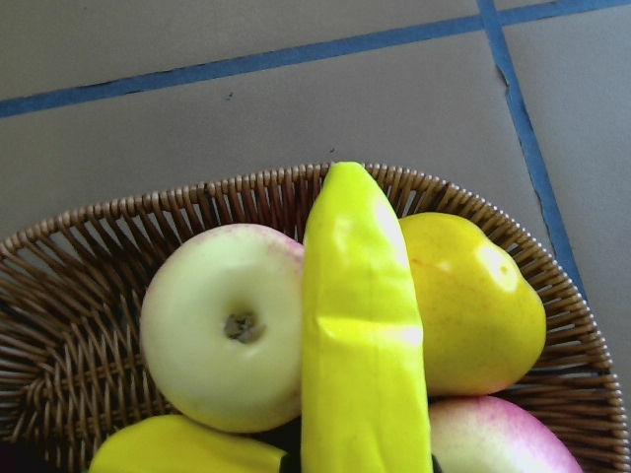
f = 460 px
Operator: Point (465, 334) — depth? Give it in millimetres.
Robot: 158 mm.
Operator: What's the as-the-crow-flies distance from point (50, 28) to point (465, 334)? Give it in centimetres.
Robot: 27.4 cm.
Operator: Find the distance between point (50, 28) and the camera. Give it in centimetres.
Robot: 25.9 cm.
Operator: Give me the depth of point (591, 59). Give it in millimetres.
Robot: 268 mm.
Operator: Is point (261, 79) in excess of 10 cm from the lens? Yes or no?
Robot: Yes.
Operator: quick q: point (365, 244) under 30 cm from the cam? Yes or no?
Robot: Yes.
